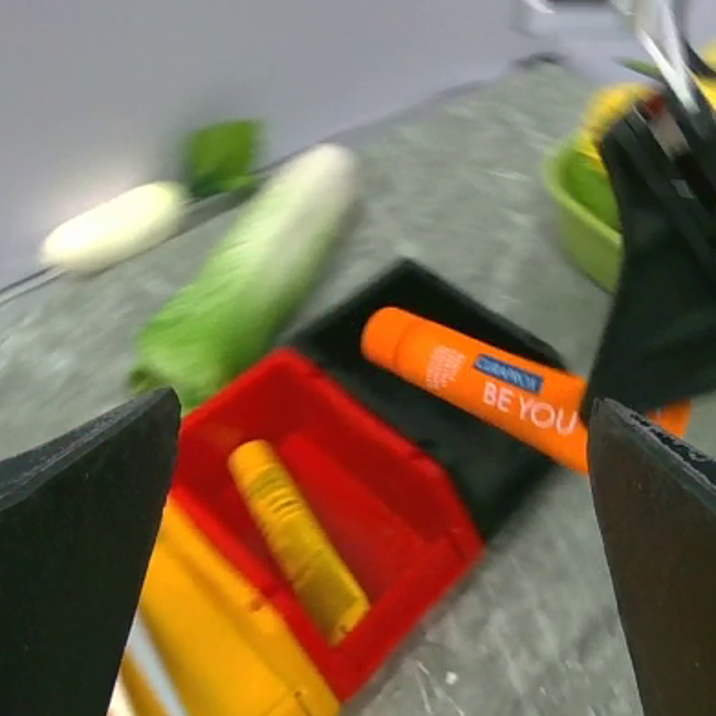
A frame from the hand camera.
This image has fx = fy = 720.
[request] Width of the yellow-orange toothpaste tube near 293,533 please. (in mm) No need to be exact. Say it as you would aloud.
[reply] Thirty-two millimetres
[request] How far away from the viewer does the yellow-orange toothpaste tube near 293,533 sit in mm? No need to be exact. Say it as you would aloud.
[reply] Four hundred thirty-four millimetres
